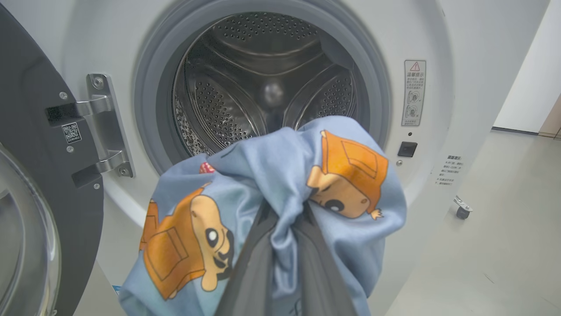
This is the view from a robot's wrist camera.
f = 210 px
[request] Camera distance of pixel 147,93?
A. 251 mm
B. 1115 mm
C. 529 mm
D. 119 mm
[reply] A. 251 mm
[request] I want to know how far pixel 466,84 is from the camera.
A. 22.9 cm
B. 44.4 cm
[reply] A. 22.9 cm
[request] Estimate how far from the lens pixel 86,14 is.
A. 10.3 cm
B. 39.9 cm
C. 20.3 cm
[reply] C. 20.3 cm
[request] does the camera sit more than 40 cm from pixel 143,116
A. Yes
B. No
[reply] B. No
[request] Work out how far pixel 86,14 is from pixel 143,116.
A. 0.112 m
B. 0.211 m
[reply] A. 0.112 m
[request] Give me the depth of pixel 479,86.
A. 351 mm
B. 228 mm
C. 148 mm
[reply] B. 228 mm
